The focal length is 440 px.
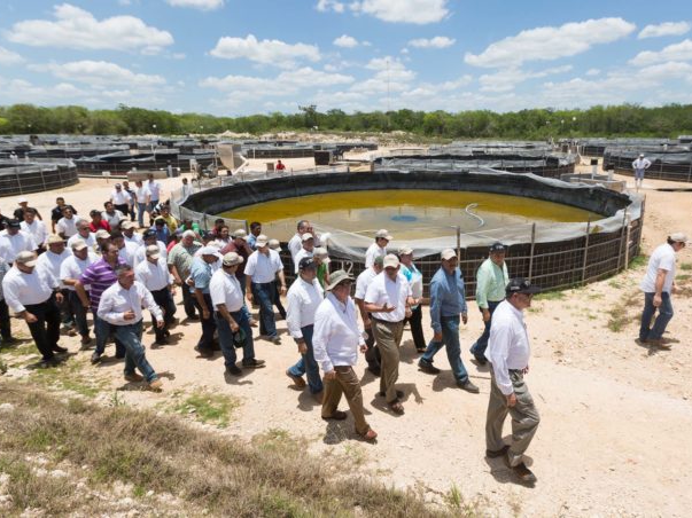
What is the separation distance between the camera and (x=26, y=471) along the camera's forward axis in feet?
11.8

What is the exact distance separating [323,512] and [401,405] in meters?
1.85

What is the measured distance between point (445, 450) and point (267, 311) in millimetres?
3391

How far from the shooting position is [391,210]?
18707 mm

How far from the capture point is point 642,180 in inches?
860

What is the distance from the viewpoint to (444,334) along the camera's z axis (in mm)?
5288

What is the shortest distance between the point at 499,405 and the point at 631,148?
41.2 metres

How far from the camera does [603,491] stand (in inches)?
146

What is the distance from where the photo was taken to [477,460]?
4.11 m

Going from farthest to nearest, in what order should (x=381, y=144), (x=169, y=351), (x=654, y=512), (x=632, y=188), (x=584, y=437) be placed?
1. (x=381, y=144)
2. (x=632, y=188)
3. (x=169, y=351)
4. (x=584, y=437)
5. (x=654, y=512)

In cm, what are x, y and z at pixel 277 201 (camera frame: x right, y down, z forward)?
(-331, -280, 2125)

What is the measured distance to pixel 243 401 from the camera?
16.8 feet

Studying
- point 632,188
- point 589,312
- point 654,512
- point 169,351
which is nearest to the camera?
point 654,512

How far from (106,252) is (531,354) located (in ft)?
20.8

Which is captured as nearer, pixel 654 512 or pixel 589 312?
pixel 654 512

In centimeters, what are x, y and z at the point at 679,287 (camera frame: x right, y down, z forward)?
(672, 56, 874)

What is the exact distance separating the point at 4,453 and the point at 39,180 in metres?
23.1

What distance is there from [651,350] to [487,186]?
54.1 ft

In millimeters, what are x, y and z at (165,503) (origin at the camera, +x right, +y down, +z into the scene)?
(-1396, 1900, 3429)

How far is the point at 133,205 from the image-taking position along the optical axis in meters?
15.6

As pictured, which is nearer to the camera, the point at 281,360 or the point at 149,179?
the point at 281,360

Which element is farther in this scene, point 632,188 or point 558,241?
point 632,188

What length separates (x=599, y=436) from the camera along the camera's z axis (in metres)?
4.45
